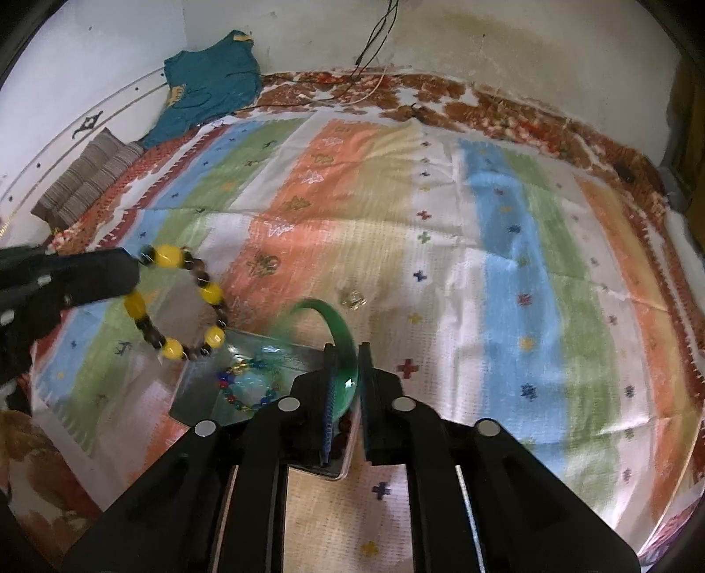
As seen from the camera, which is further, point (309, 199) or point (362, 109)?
point (362, 109)

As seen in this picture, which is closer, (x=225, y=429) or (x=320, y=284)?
(x=225, y=429)

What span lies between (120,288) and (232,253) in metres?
0.26

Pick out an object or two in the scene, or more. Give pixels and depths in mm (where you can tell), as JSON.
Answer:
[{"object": "shiny flat tray", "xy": [194, 397], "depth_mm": 185}, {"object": "striped cloth", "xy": [507, 265], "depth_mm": 311}, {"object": "green translucent bangle", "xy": [342, 348]}]

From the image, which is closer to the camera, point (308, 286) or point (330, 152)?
point (308, 286)

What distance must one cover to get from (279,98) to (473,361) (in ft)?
2.89

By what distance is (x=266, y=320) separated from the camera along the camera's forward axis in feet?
0.92

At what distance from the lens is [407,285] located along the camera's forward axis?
302mm

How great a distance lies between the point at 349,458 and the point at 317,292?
7.41 inches

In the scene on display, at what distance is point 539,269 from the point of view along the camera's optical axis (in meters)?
0.31

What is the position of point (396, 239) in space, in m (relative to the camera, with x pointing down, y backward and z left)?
(-0.062, -0.335, -0.056)

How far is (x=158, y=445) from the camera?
183 millimetres

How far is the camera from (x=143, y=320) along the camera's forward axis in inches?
4.13

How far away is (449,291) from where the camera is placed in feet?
0.96

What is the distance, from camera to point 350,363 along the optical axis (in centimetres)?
11.7

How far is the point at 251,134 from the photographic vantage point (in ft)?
1.82

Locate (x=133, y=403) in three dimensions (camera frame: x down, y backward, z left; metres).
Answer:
(0.125, -0.204, 0.238)

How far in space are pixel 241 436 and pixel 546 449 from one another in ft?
0.93
